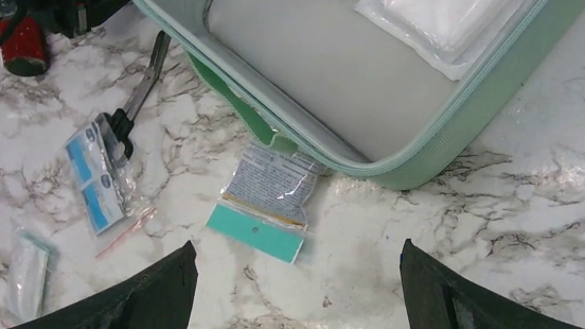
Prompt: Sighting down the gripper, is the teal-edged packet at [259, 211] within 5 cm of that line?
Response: No.

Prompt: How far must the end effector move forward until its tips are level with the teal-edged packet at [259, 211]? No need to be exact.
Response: About 11 cm.

